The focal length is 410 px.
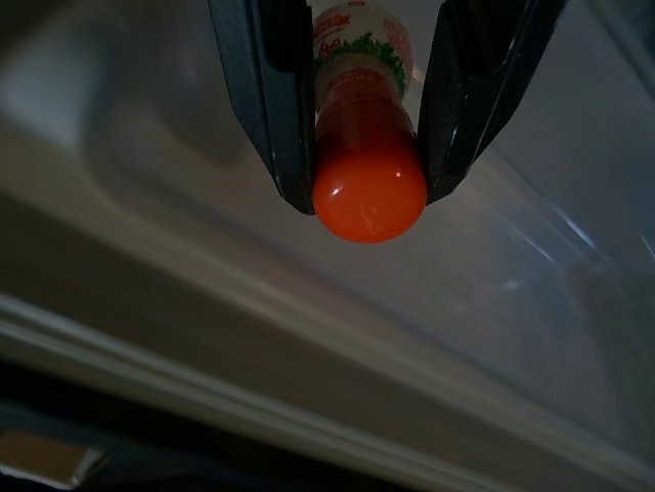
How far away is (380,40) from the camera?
0.108 m

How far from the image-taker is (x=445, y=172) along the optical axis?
8.5 centimetres

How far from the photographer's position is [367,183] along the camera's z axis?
0.081m

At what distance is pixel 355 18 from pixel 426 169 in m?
0.053

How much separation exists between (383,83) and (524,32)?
1.63 inches

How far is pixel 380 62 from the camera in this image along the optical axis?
106mm

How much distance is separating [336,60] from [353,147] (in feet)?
0.120

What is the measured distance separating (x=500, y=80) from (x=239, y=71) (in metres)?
0.043

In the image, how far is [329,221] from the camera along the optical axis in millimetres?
87

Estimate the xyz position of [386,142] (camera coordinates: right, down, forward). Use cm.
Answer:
(1.2, -2.3, 8.4)

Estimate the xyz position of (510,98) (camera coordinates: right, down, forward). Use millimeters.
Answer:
(31, -27, 70)

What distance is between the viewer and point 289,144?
7.7 centimetres

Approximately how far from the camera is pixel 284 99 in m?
0.070

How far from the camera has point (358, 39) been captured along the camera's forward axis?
0.352 feet

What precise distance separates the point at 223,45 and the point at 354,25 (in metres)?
0.057

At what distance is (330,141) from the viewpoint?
0.289 feet

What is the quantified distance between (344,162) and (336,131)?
12 mm

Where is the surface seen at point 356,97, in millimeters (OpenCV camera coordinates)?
(7, -36, 94)
